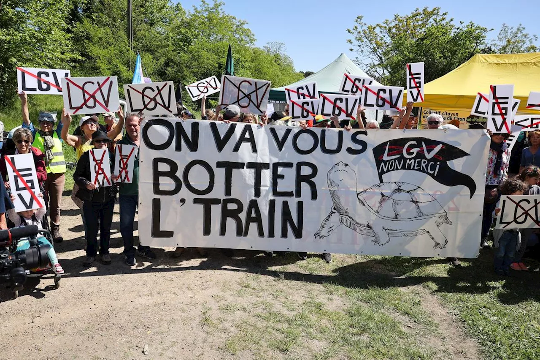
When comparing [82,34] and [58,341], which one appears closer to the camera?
[58,341]

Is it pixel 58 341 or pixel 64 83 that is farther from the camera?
pixel 64 83

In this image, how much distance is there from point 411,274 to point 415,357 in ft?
6.48

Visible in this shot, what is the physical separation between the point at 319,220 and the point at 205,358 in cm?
238

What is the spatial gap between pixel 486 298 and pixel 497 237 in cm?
117

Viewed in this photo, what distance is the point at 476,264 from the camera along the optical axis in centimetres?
564

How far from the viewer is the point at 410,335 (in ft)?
12.3

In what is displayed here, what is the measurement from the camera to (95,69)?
22562 mm

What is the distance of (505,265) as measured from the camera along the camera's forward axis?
528cm

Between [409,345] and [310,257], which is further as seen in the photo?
[310,257]

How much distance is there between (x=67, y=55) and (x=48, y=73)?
586 inches

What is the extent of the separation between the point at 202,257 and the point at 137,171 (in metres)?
1.48

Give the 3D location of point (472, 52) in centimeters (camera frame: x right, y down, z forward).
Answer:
(1279, -803, 2469)

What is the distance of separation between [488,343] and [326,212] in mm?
2232

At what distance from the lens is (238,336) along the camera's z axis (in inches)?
141

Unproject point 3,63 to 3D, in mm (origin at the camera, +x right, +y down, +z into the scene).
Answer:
(-11428, -5004, 16781)

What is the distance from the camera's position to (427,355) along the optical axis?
3.42 m

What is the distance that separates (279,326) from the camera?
3781 millimetres

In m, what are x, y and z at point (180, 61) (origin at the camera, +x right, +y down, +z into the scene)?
(-6.61, -8.76, 28.97)

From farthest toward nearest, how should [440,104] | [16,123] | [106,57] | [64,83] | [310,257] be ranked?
[106,57], [16,123], [440,104], [310,257], [64,83]

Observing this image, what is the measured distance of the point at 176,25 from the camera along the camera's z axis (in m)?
36.2

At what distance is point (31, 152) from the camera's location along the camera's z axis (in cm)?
491

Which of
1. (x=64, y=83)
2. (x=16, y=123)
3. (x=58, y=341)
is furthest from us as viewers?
(x=16, y=123)
